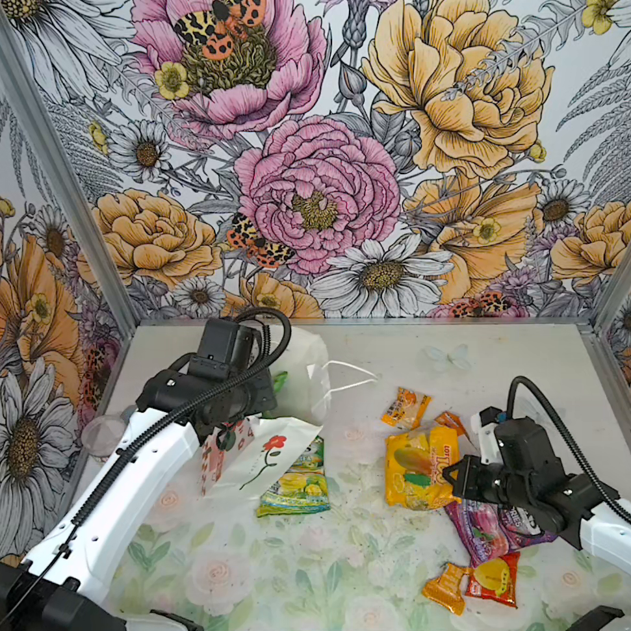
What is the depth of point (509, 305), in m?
1.25
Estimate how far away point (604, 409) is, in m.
1.08
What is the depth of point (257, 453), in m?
0.80
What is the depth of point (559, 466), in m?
0.65
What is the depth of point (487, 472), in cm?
73.8
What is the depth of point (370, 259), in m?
1.13
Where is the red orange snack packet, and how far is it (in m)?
(496, 578), 0.830 m
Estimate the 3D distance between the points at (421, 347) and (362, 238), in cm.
29.9
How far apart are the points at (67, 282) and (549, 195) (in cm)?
99.6
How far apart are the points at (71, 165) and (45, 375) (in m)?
0.40
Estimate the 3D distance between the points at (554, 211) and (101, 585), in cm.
104.4
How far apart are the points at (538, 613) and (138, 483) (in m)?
0.69
